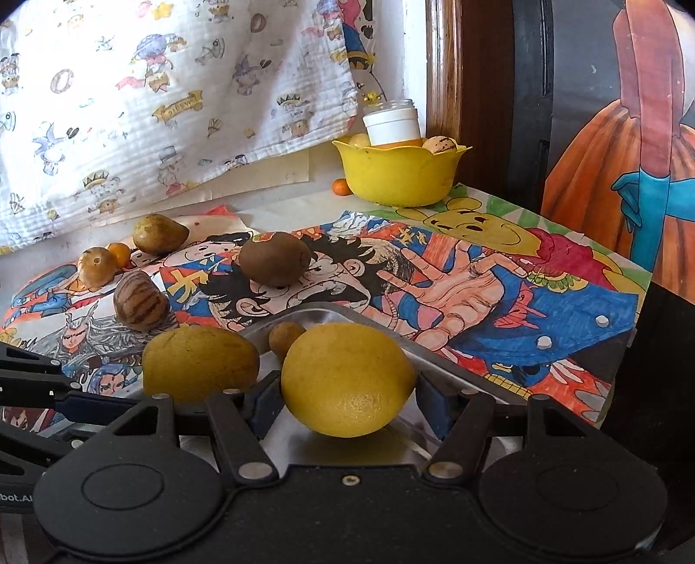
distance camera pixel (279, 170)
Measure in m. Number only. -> 0.507
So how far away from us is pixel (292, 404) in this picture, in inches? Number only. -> 4.7
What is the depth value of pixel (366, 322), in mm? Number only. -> 229
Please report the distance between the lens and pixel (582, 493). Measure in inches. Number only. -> 1.6
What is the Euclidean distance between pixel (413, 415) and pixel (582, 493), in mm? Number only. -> 130
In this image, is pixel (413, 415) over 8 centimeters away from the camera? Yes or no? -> yes
